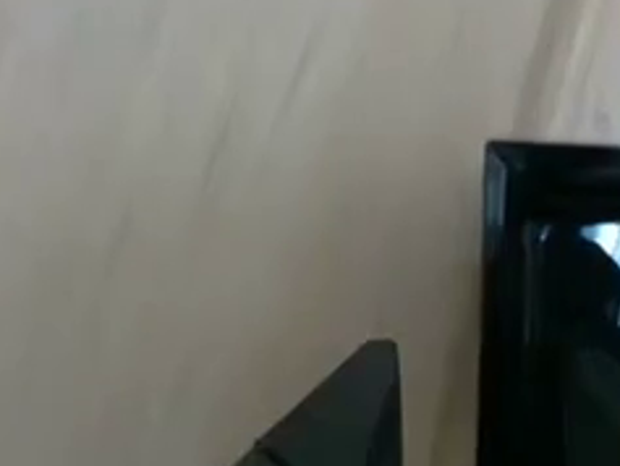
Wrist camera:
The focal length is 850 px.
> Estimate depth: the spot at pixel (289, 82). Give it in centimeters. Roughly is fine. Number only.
13
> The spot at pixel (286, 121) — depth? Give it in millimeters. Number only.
128
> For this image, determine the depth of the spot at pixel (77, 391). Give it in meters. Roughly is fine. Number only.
0.13
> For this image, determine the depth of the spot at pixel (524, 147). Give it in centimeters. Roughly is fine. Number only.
11
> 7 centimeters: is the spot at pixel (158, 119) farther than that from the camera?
Yes.
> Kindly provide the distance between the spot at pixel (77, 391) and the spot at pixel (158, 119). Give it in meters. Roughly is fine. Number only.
0.04
